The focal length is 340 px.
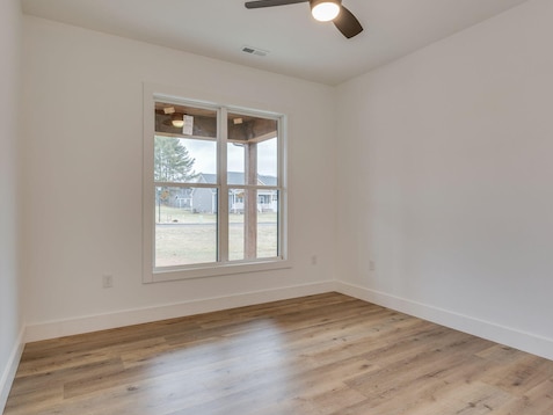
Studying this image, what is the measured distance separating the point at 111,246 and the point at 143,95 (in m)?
1.47

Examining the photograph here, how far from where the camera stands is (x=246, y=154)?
402 centimetres

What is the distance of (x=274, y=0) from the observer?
223 centimetres

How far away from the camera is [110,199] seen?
3.09 metres

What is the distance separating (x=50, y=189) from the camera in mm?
2825

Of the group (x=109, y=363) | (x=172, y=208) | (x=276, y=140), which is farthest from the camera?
(x=276, y=140)

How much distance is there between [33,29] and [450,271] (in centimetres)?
423

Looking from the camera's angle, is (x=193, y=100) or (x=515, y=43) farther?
(x=193, y=100)

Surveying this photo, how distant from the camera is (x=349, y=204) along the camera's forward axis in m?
4.31

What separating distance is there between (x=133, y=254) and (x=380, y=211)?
2680 millimetres

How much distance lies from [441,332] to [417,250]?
79cm

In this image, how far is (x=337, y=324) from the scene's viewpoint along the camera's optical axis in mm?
3250

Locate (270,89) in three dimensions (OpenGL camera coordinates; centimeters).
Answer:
(-7, 140, -403)

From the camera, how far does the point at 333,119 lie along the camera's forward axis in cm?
455

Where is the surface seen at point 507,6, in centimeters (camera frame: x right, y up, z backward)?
(182, 159, -274)

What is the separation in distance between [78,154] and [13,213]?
0.83m

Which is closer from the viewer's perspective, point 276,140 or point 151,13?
point 151,13

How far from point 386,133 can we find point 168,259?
2.74 meters

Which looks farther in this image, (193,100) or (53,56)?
(193,100)

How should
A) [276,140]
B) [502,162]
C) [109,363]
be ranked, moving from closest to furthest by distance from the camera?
[109,363]
[502,162]
[276,140]

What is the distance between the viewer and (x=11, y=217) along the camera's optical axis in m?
2.20

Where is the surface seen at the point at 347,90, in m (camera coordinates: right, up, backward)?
(0.90, 1.49, -4.35)

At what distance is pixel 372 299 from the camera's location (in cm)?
395
